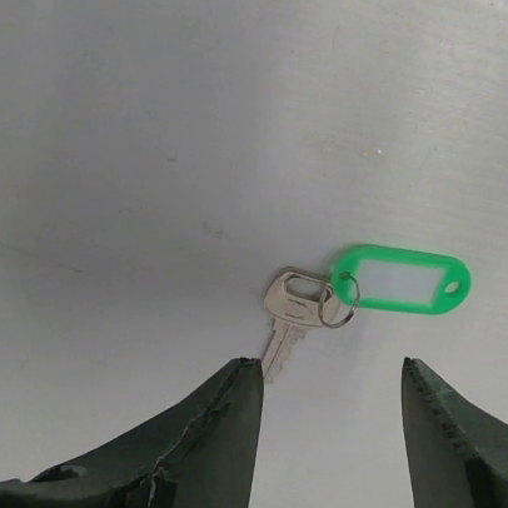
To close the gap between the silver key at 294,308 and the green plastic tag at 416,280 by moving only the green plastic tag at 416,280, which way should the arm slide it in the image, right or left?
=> Left
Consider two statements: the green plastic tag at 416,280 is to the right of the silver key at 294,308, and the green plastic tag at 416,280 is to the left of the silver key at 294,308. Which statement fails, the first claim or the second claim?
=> The second claim
